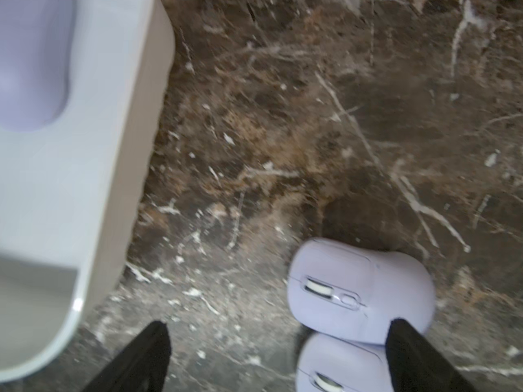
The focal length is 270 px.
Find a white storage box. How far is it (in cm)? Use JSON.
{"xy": [12, 209], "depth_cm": 20.7}
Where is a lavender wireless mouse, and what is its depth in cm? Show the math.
Position in the image: (354, 287)
Edge pixels: (288, 280), (434, 307)
Size in pixels = sqrt((434 - 288)^2 + (307 - 280)^2) = 148 px
Actual size: about 10.0 cm
Depth = focal length * actual size / size in pixels = 270 * 10.0 / 148 = 18.2 cm
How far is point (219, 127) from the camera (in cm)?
21.1
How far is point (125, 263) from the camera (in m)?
0.209
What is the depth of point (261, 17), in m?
0.213
